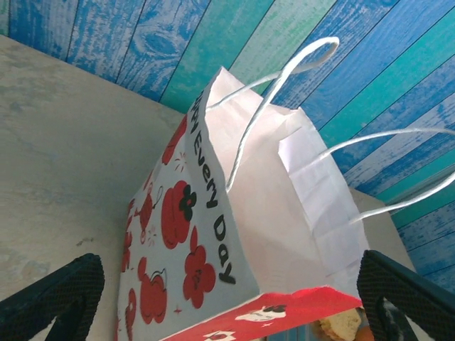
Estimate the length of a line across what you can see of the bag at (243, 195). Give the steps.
True size ~ 25.5 cm
Endpoints: (128, 213), (344, 180)
Size in the image = sqrt((344 - 128)**2 + (213 - 180)**2) = 219 px
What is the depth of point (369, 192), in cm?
91.3
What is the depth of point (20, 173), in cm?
36.2
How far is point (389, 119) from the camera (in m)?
0.69
